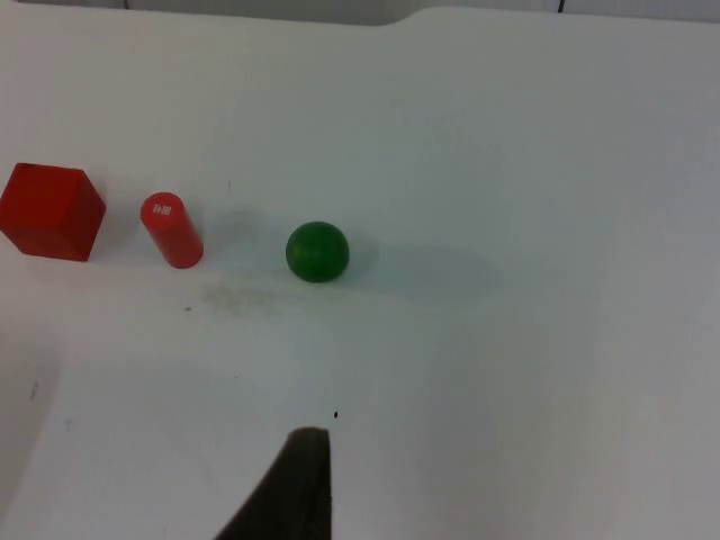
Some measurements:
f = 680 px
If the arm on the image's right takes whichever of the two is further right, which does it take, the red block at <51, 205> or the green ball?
The green ball.
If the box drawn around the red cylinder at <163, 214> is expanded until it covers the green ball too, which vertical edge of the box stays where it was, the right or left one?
Left.
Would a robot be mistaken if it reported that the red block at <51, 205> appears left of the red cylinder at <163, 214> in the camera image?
No.
